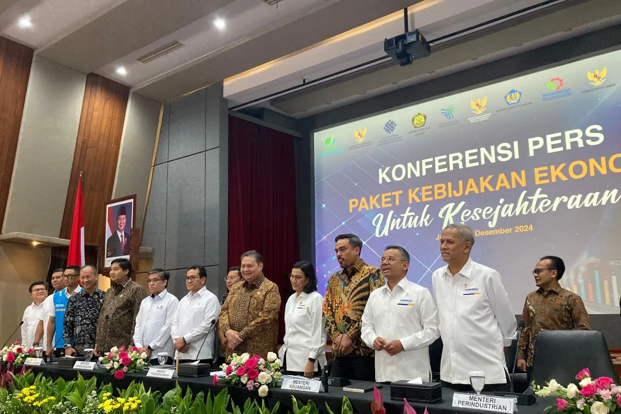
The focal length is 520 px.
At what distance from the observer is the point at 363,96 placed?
22.1 feet

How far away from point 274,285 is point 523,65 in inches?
151

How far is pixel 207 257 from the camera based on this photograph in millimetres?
6090

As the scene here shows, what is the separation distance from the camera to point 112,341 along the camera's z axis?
3961mm

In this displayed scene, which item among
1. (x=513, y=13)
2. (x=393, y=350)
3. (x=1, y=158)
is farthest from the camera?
(x=1, y=158)

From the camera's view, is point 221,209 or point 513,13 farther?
point 221,209

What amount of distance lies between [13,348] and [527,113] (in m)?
4.90

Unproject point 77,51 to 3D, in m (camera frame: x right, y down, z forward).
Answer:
(-2.59, -1.73, 5.80)

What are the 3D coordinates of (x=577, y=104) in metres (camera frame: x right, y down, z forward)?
(2.51, -0.96, 4.91)

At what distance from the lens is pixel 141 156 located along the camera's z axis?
22.6 feet

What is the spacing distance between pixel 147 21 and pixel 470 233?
419cm

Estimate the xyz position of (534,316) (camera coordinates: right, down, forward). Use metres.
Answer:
(1.41, 0.69, 3.29)

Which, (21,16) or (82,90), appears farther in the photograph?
(82,90)

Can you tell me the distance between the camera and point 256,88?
6.28 m

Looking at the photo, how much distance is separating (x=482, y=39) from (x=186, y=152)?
12.2ft

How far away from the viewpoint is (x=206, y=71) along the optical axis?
6223 mm

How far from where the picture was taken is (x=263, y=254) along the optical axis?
691 centimetres

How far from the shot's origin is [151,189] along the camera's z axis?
697cm

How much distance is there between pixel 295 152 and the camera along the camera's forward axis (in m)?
7.59

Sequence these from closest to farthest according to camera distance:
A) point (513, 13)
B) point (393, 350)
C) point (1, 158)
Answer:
point (393, 350), point (513, 13), point (1, 158)

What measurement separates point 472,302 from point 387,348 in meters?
0.42

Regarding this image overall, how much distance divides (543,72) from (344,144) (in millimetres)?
2416

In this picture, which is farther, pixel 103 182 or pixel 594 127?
pixel 103 182
